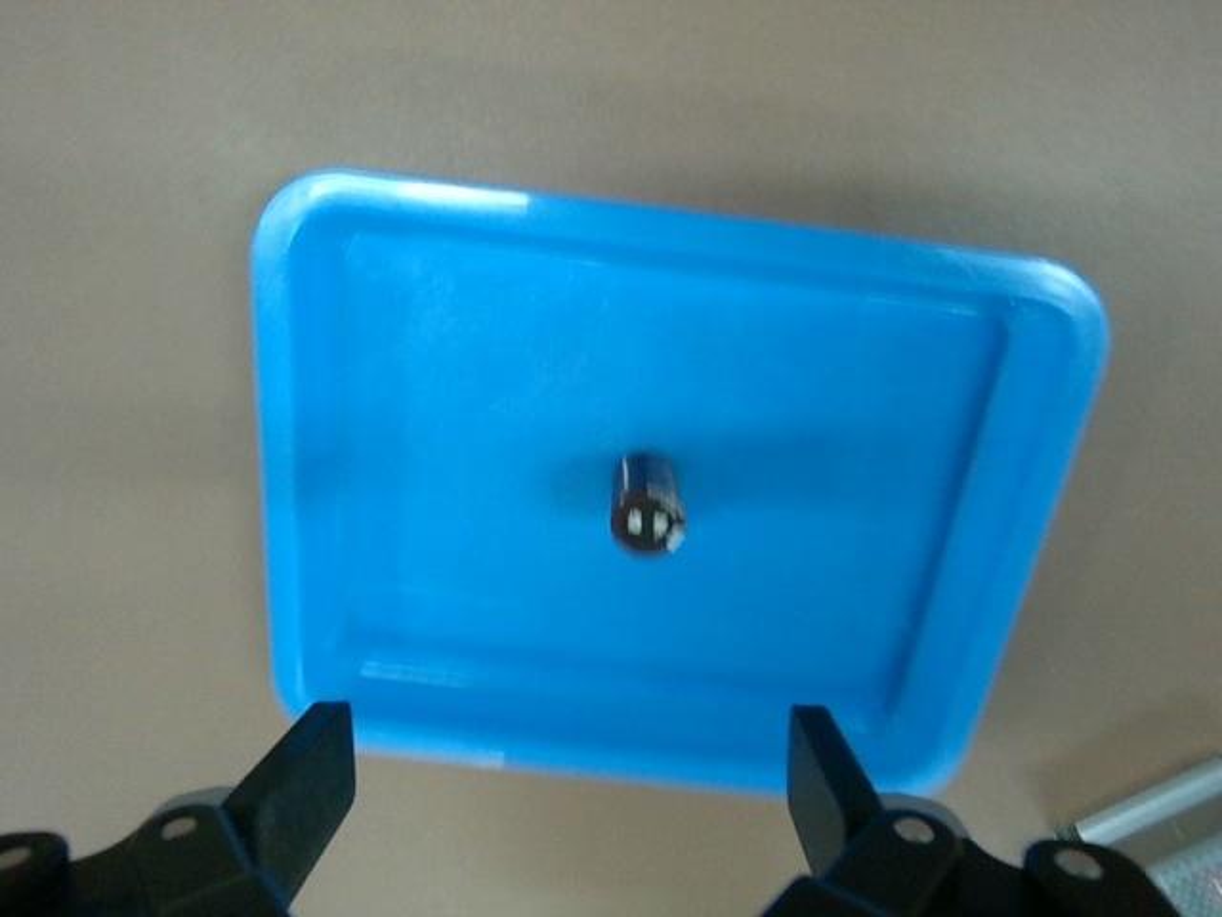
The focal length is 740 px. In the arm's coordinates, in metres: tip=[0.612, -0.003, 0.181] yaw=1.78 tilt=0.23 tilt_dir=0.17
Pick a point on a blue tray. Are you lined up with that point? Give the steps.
Blue tray: pixel (863, 405)
Going straight down, the gripper lands at: (596, 475)
Offset right in the picture ≈ 0.120 m
Offset up in the picture ≈ 0.030 m
Picture right, in the arm's axes = (cos(yaw), sin(yaw)) = (cos(1.78), sin(1.78)) = (-0.208, 0.978)
Picture up, in the arm's axes = (-sin(yaw), cos(yaw)) = (-0.978, -0.208)
Move = offset right · picture right + offset up · picture up = 0.120 · (-0.208, 0.978) + 0.030 · (-0.978, -0.208) = (-0.054, 0.111) m
Target = tip + move = (0.612, -0.003) + (-0.054, 0.111) = (0.558, 0.108) m
Distance to move = √((-0.054)² + 0.111²) = 0.123 m
Lined up (within 0.02 m)? 0.123 ≥ 0.02, so no
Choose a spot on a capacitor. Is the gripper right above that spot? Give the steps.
Capacitor: pixel (646, 507)
Going straight down, the gripper lands at: (596, 475)
Offset right in the picture ≈ 0.021 m
Offset up in the picture ≈ 0.004 m
Picture right, in the arm's axes = (cos(yaw), sin(yaw)) = (cos(1.78), sin(1.78)) = (-0.208, 0.978)
Picture up, in the arm's axes = (-sin(yaw), cos(yaw)) = (-0.978, -0.208)
Move = offset right · picture right + offset up · picture up = 0.021 · (-0.208, 0.978) + 0.004 · (-0.978, -0.208) = (-0.008, 0.020) m
Target = tip + move = (0.612, -0.003) + (-0.008, 0.020) = (0.604, 0.017) m
Distance to move = √((-0.008)² + 0.020²) = 0.022 m
Lined up (within 0.02 m)? 0.022 ≥ 0.02, so no
